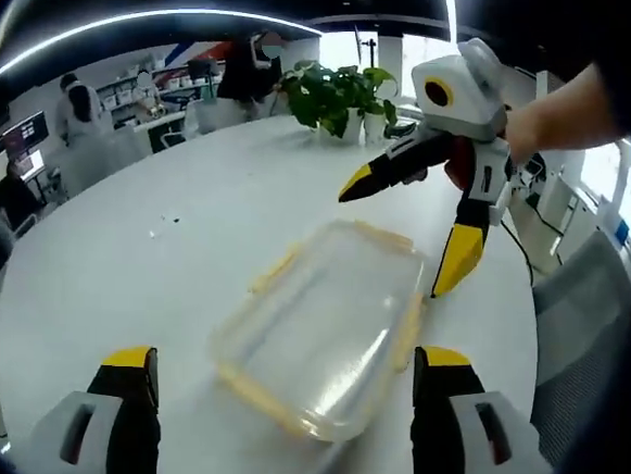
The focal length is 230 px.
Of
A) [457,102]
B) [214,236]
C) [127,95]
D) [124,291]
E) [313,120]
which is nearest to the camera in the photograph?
[457,102]

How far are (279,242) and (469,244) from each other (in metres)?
0.242

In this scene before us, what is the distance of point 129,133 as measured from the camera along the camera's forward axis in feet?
2.717

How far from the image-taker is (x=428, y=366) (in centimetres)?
8.0

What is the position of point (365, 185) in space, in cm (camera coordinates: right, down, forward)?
(5.3, -5.4, 23.5)

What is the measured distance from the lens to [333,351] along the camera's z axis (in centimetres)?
19.4

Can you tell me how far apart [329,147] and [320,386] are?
66.1 centimetres

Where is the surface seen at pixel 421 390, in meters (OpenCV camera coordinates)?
(0.045, 0.061, 0.071)

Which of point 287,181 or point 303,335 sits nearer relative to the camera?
point 303,335

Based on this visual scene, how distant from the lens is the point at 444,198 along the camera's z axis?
45.7 centimetres

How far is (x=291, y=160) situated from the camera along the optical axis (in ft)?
1.905

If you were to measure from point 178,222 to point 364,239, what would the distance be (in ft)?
1.011

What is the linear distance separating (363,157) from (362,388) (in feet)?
1.942

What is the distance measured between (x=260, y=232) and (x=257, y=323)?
15.2cm

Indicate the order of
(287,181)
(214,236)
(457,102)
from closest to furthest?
(457,102), (214,236), (287,181)

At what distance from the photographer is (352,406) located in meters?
0.151

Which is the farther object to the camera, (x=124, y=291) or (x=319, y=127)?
(x=319, y=127)

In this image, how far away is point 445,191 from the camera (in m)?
0.488

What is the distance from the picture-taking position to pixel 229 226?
34.0cm

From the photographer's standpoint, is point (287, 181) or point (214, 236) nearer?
point (214, 236)

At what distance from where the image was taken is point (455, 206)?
435 millimetres

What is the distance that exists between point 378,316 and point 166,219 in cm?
37.9

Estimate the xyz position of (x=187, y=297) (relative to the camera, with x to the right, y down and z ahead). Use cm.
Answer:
(-14.7, 7.0, 23.0)
